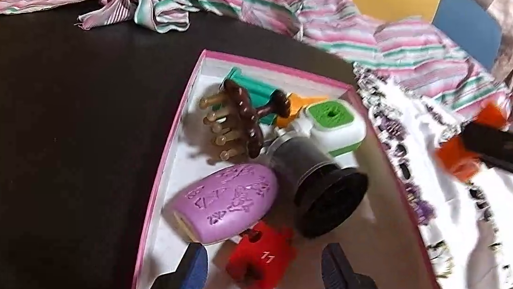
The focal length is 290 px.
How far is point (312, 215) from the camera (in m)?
0.177
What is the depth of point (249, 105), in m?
0.194
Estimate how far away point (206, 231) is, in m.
0.156
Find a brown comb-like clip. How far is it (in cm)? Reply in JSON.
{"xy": [235, 123], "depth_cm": 19.6}
